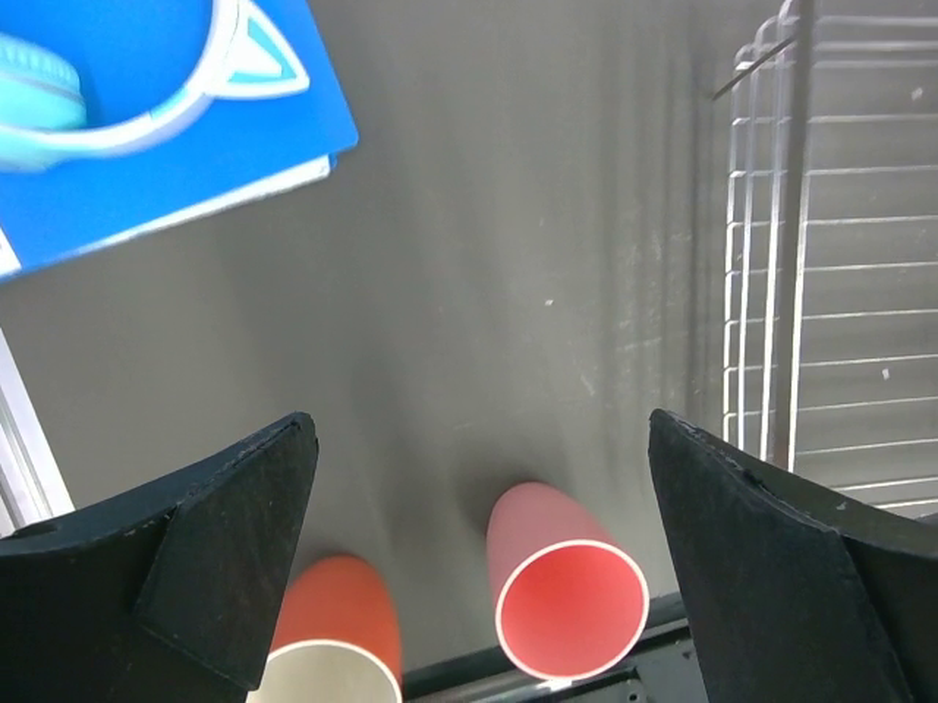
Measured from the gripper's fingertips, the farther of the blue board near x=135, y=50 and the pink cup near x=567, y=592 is the blue board.
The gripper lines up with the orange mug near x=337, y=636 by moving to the left.
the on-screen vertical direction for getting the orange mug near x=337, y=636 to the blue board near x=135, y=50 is up
